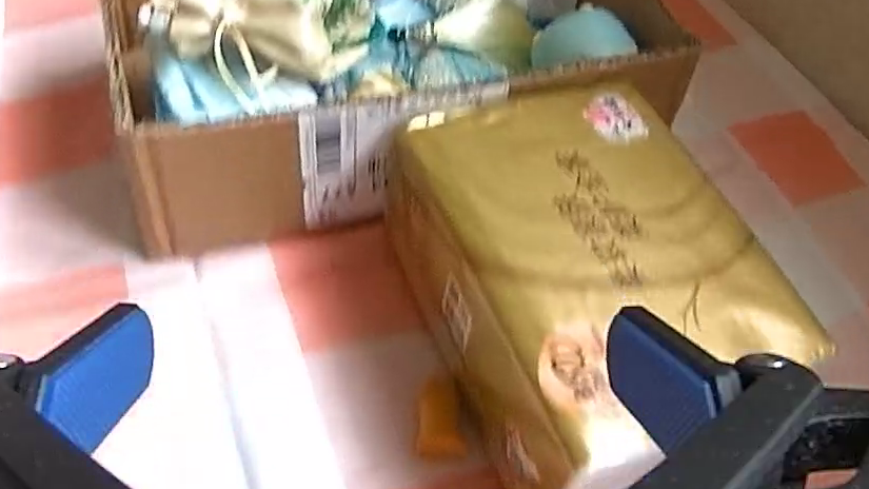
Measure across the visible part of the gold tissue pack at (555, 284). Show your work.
Actual size ≈ 10.6 cm
Edges: (443, 361), (710, 180)
Size in the image = √((710 − 443)² + (361 − 180)²) = 323 px
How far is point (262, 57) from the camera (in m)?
0.292
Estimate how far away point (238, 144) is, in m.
0.252
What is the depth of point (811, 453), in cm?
8.2
